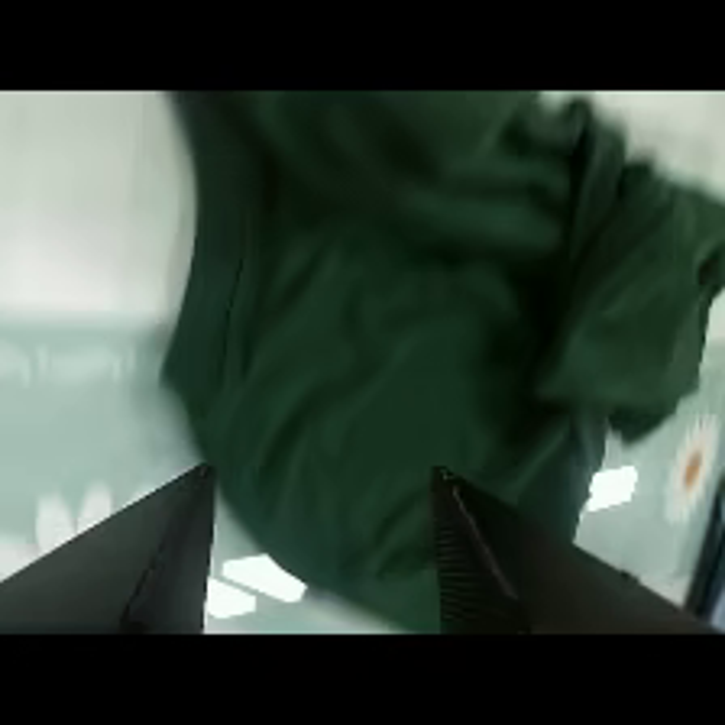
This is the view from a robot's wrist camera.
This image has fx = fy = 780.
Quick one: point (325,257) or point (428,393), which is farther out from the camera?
Point (428,393)
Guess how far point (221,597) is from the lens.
35.2 cm
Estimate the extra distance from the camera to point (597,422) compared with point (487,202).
9.7 cm
